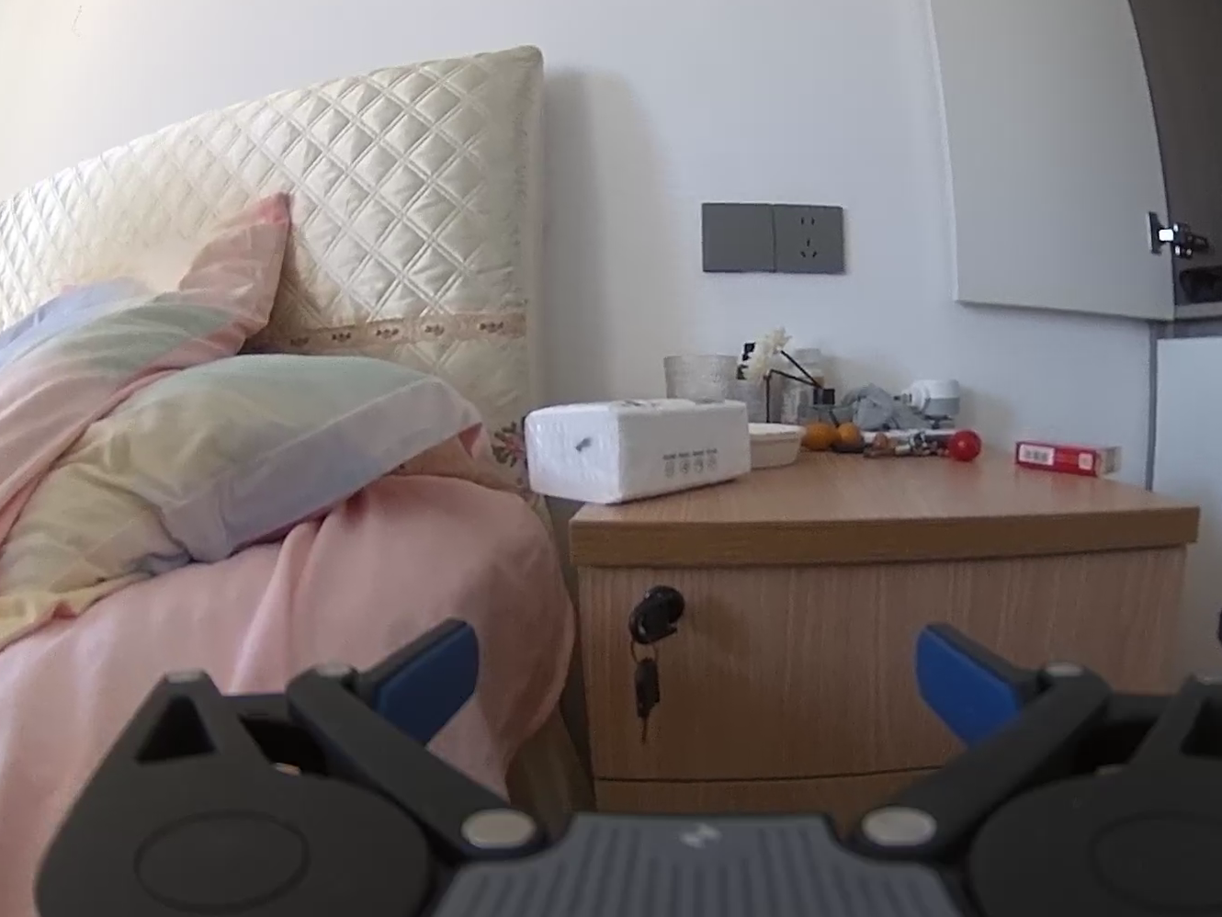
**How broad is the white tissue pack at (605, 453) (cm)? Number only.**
5.9

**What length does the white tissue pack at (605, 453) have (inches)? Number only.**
6.2

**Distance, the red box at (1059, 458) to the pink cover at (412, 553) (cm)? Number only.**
49.9

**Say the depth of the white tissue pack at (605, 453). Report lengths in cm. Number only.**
39.9

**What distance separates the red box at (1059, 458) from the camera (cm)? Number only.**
51.6

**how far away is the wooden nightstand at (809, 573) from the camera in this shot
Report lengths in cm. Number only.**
37.1

